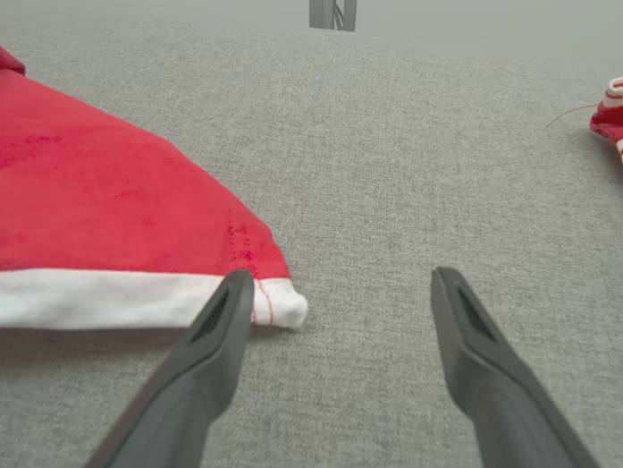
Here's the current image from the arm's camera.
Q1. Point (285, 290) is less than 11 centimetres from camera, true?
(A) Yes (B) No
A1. (B) No

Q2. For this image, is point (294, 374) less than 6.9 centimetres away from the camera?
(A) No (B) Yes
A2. (A) No

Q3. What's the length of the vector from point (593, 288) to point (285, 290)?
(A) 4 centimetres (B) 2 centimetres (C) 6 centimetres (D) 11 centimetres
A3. (D) 11 centimetres

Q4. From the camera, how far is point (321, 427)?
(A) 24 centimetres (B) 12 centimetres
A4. (B) 12 centimetres

